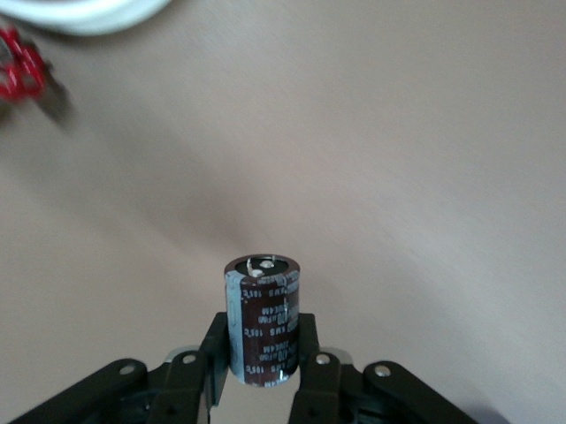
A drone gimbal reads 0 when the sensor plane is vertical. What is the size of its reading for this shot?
77°
